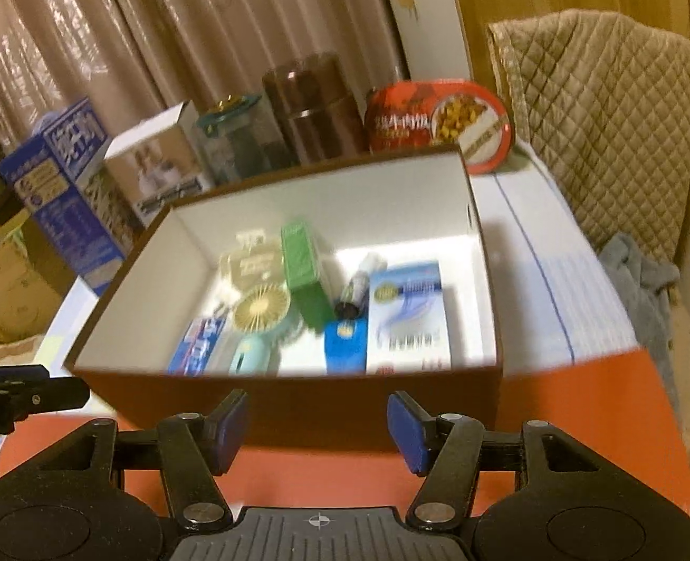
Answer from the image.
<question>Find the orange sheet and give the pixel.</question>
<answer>(x=584, y=399)</answer>
